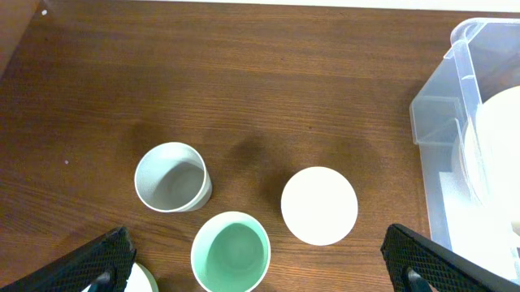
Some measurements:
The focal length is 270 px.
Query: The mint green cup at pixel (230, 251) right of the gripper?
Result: No
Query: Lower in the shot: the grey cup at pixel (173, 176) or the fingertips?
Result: The fingertips
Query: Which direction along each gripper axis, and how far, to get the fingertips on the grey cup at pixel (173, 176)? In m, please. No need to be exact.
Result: Left: 0.12 m, down: 0.12 m, forward: 0.23 m
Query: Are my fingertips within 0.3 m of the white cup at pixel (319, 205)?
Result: Yes
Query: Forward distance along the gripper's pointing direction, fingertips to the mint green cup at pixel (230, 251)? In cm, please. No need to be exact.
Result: 17 cm
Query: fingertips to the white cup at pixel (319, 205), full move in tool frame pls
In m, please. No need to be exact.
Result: Right: 0.06 m, down: 0.10 m, forward: 0.14 m
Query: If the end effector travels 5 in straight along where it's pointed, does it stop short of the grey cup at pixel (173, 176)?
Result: Yes
